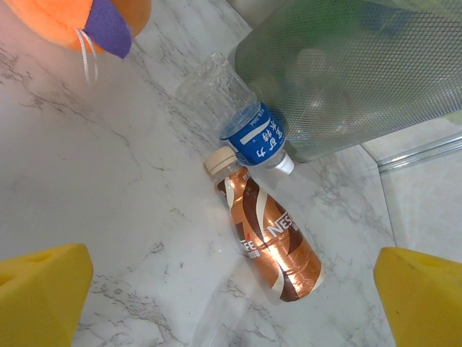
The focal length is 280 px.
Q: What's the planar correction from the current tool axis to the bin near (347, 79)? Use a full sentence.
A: Move 11.6 cm right and 1.2 cm up to align with the bin near (347, 79).
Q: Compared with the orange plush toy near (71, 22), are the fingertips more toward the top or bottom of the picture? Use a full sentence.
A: The fingertips are closer to the bottom edge than the orange plush toy near (71, 22).
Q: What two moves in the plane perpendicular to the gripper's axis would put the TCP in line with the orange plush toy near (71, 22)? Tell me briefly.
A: Move the gripper 10.3 cm left and 6.8 cm up.
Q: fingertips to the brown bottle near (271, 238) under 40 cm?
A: Yes.
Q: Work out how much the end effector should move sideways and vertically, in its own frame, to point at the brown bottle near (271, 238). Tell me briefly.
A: Move 3.5 cm right and 11.2 cm down.
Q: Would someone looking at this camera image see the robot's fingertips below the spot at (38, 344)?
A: No.
